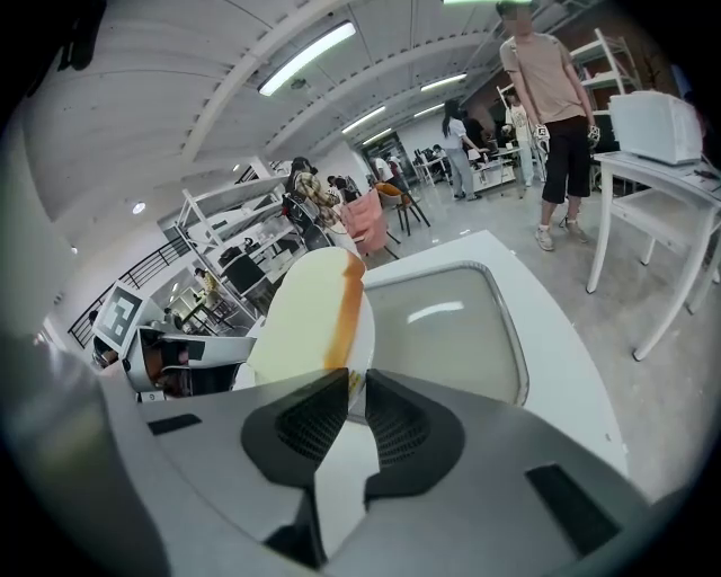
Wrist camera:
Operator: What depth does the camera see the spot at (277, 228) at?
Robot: The camera is 236.7 cm from the spot at (277, 228).
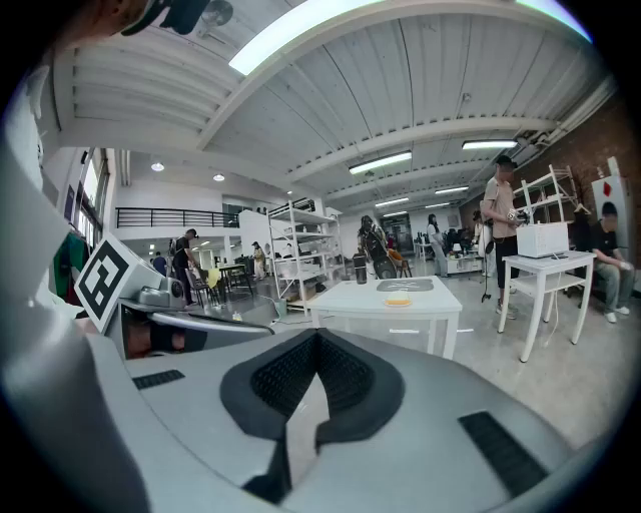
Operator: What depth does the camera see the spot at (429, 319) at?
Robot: The camera is 58.7 cm from the spot at (429, 319).
